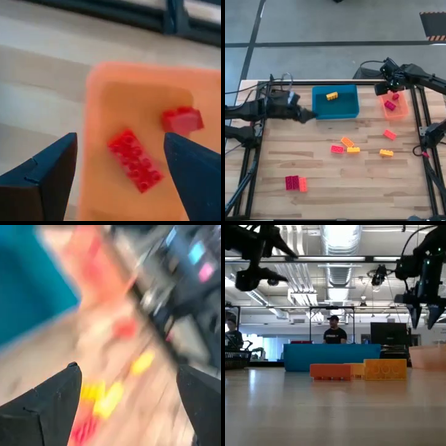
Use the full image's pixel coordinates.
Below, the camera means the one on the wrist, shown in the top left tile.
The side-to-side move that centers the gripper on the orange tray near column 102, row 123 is 0.6in left.
